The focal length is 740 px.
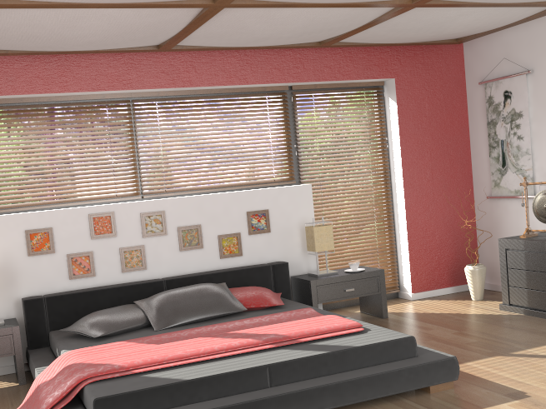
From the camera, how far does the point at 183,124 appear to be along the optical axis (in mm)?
6356

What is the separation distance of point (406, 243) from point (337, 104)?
1.47 m

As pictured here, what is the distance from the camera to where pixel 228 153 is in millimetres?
6512

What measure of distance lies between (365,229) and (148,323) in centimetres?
263

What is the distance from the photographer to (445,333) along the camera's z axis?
5.54m

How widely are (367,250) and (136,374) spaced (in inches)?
139

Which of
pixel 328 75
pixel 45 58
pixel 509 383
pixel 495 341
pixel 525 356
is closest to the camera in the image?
pixel 509 383

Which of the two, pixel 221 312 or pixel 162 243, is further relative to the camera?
pixel 162 243

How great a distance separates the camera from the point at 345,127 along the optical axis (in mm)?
7034

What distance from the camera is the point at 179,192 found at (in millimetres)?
6332

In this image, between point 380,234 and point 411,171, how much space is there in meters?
0.68

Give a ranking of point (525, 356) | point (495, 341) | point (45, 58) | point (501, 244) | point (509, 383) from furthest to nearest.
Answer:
1. point (501, 244)
2. point (45, 58)
3. point (495, 341)
4. point (525, 356)
5. point (509, 383)

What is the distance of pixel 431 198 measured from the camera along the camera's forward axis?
7.12 meters

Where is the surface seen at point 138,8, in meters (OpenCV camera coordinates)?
(-0.80, -1.17, 4.46)

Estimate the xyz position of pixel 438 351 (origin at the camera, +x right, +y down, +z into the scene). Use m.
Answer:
(0.96, 0.86, 4.29)

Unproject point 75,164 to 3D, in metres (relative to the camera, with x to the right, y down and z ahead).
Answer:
(-1.61, -0.32, 6.02)

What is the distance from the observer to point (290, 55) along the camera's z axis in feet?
21.5

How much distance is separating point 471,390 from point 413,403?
14.9 inches

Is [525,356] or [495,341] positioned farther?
[495,341]

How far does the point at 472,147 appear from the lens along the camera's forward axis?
727 centimetres

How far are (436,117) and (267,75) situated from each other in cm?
176

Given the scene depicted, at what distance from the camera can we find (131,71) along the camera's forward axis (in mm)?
6018

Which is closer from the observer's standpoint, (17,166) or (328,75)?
(17,166)
